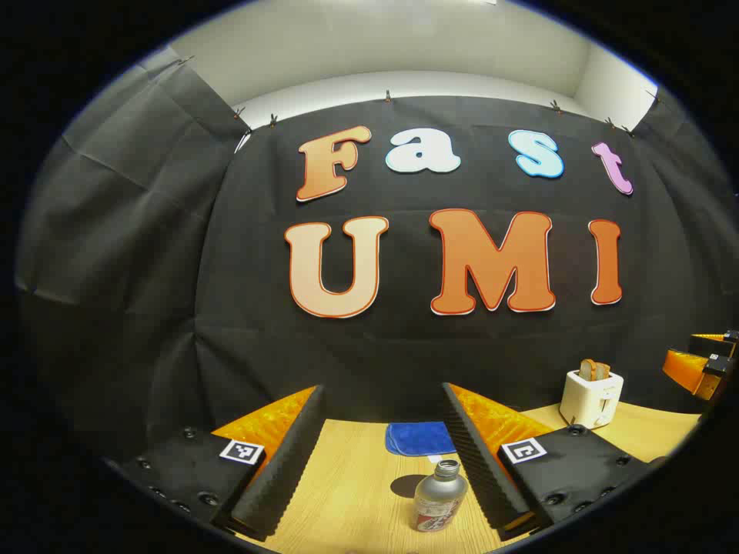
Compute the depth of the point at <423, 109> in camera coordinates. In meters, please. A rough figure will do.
0.74m
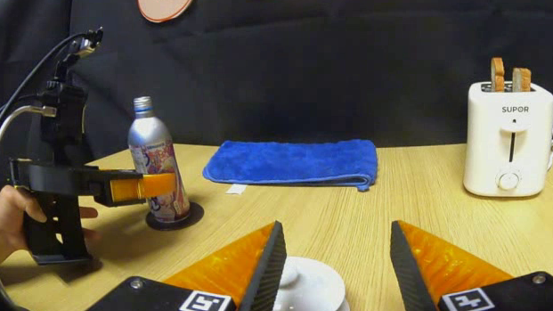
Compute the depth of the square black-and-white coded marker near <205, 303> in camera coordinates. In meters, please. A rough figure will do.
0.08m
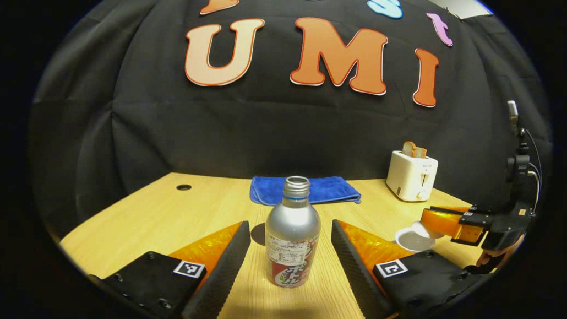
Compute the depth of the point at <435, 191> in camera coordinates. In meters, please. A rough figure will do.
0.48m
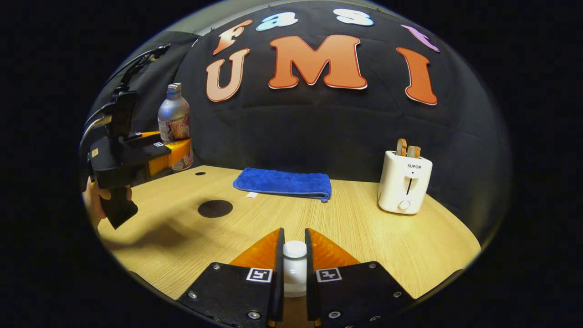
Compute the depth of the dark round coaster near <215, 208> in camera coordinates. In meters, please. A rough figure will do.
0.33m
